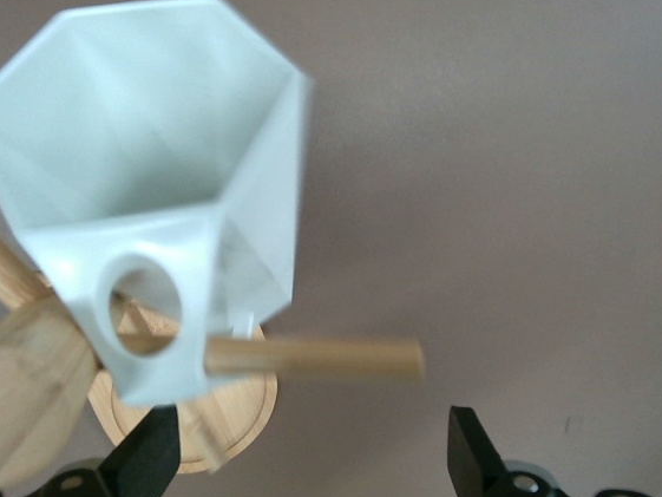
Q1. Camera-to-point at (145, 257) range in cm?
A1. 10.3 cm

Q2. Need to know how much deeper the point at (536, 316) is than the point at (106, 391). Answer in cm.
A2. 14.2 cm

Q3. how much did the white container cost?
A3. can't tell from the photo

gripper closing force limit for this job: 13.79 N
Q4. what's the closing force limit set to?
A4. the closing force limit is 13.79 N.

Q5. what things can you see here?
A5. a white faceted container with a round hole, some wooden pieces including a rod and a round disc, and black gripper fingers over a plain greyish-brown surface.

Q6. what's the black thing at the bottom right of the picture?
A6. a gripper finger

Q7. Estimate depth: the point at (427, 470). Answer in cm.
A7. 46.0 cm

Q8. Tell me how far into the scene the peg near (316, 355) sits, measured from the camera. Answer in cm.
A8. 11.4 cm

